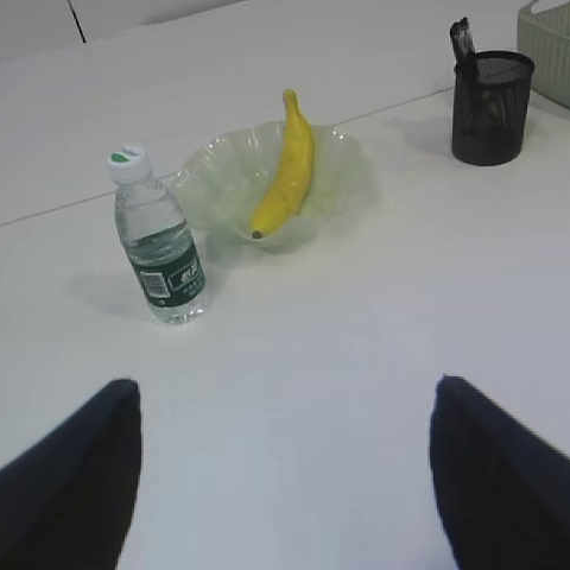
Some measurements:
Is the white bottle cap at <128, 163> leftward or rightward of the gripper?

Left, no doubt.

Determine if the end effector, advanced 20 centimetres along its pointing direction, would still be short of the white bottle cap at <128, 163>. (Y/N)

Y

